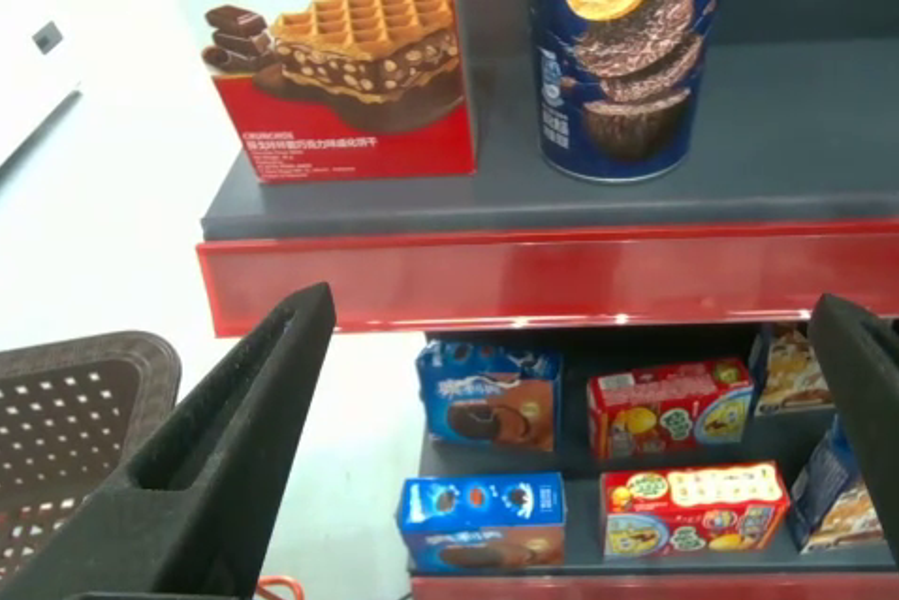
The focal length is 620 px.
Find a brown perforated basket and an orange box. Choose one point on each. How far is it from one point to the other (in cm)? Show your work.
Brown perforated basket: pixel (36, 412), depth ≈ 27.0 cm
Orange box: pixel (679, 510), depth ≈ 46.0 cm
Difference in the image plane ≈ 34.7 cm
Depth difference = 46.0 − 27.0 = 19.0 cm
Straight-line distance = √(difference in the image plane² + depth difference²) = √(34.7² + 19.0²) = 39.6 cm
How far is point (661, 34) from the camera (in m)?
0.197
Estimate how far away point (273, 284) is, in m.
0.237
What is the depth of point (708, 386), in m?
0.533
